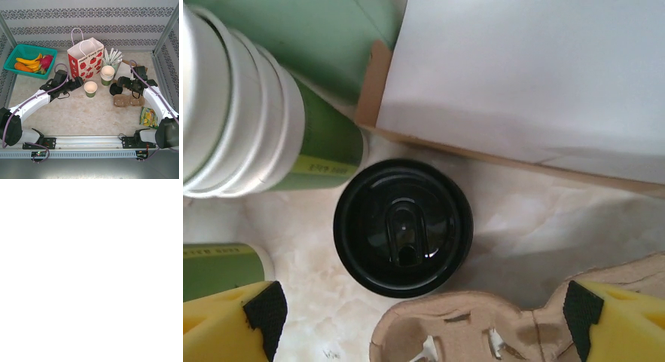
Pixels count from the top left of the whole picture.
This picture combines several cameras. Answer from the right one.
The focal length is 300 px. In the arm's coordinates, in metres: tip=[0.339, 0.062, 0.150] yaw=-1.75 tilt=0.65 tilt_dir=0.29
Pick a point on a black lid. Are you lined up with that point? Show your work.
Black lid: at (403, 229)
Spot straight below the gripper: (484, 252)
Gap right in the picture ≈ -0.051 m
Gap up in the picture ≈ 0.018 m
Picture right, in the arm's axes = (cos(yaw), sin(yaw)) = (cos(-1.75), sin(-1.75)) = (-0.178, -0.984)
Picture up, in the arm's axes = (-sin(yaw), cos(yaw)) = (0.984, -0.178)
Move = gap right × picture right + gap up × picture up = -0.051 × (-0.178, -0.984) + 0.018 × (0.984, -0.178) = (0.027, 0.047) m
Goal = tip + move = (0.339, 0.062) + (0.027, 0.047) = (0.366, 0.109) m
Length of the move = √(0.027² + 0.047²) = 0.054 m
Lined up (within 0.02 m)? 0.054 ≥ 0.02, so no
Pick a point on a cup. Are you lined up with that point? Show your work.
Cup: at (217, 272)
Spot straight below the gripper: (484, 252)
Gap right in the picture ≈ -0.191 m
Gap up in the picture ≈ -0.015 m
Picture right, in the arm's axes = (cos(yaw), sin(yaw)) = (cos(-1.75), sin(-1.75)) = (-0.178, -0.984)
Picture up, in the arm's axes = (-sin(yaw), cos(yaw)) = (0.984, -0.178)
Move = gap right × picture right + gap up × picture up = -0.191 × (-0.178, -0.984) + (-0.015) × (0.984, -0.178) = (0.019, 0.191) m
Goal = tip + move = (0.339, 0.062) + (0.019, 0.191) = (0.358, 0.253) m
Length of the move = √(0.019² + 0.191²) = 0.192 m
Lined up (within 0.02 m)? 0.192 ≥ 0.02, so no
